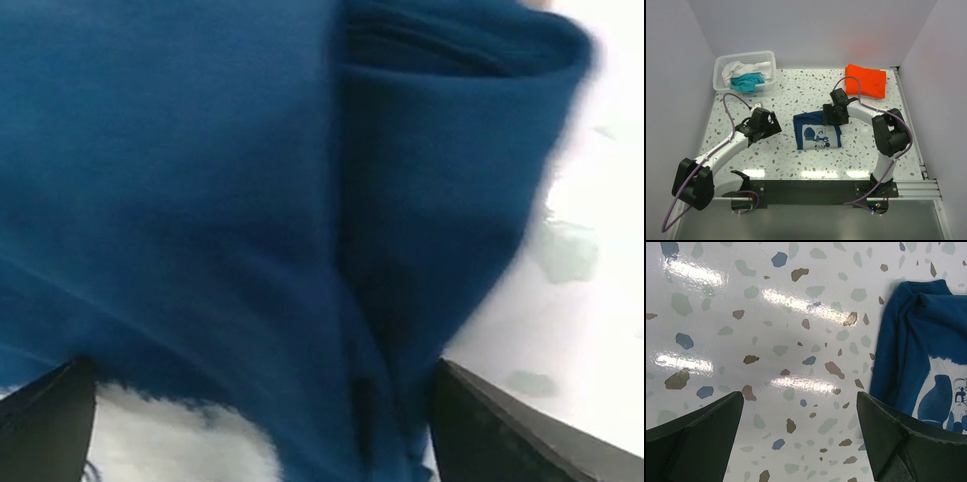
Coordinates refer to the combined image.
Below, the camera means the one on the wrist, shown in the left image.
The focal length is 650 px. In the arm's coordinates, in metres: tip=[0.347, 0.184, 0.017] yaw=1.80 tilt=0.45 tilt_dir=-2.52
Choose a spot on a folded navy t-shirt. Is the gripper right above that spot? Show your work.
Folded navy t-shirt: pixel (53, 142)
Spot straight below the gripper: (258, 377)
Offset right in the picture: about -0.026 m
Offset up in the picture: about 0.060 m
Picture right, in the arm's axes = (cos(yaw), sin(yaw)) = (cos(1.80), sin(1.80)) = (-0.227, 0.974)
Picture up, in the arm's axes = (-sin(yaw), cos(yaw)) = (-0.974, -0.227)
Move = offset right * picture right + offset up * picture up = -0.026 * (-0.227, 0.974) + 0.060 * (-0.974, -0.227) = (-0.053, -0.039) m
Goal = tip + move = (0.347, 0.184) + (-0.053, -0.039) = (0.294, 0.145) m
Distance to move = sqrt((-0.053)^2 + (-0.039)^2) = 0.066 m
Lined up (within 0.02 m)? 0.066 >= 0.02, so no
